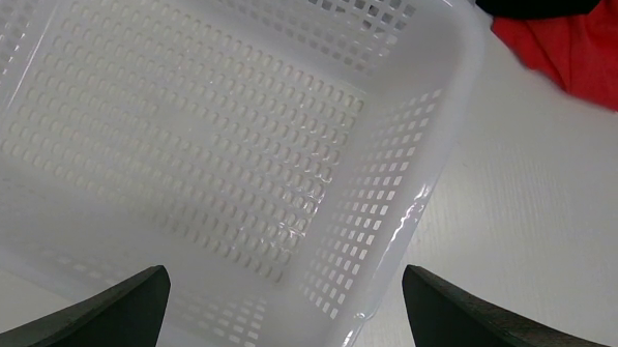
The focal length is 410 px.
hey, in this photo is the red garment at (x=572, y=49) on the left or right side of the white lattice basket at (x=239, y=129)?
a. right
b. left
a
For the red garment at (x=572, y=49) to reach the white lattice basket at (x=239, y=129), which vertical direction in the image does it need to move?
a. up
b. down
b
